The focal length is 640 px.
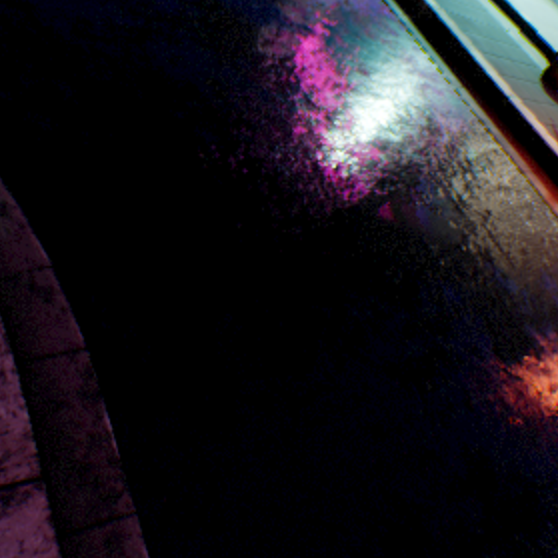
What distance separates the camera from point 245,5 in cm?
491

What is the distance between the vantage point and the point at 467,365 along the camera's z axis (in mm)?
3935

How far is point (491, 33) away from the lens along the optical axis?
25.4 ft

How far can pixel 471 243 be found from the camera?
482 centimetres

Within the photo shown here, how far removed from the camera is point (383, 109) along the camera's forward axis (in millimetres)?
5275

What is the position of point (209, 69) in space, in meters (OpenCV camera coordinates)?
(-0.47, -1.40, 4.05)

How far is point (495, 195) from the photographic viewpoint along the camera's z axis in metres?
5.56

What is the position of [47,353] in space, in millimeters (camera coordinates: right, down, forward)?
(-856, 260, 2294)

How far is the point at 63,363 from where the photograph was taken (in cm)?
232

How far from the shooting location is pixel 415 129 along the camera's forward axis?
17.7 ft

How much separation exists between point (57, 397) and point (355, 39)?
468 cm

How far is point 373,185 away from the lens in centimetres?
446

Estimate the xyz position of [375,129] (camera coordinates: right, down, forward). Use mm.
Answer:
(696, -1181, 4976)
